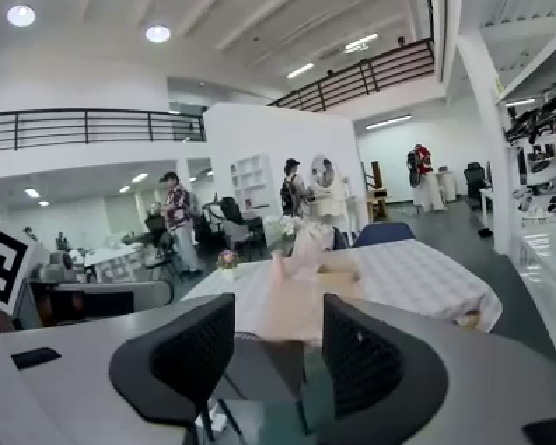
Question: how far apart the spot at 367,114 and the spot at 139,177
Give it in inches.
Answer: It's about 249.1 in.

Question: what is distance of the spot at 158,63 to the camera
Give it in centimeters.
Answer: Around 428.8 cm.

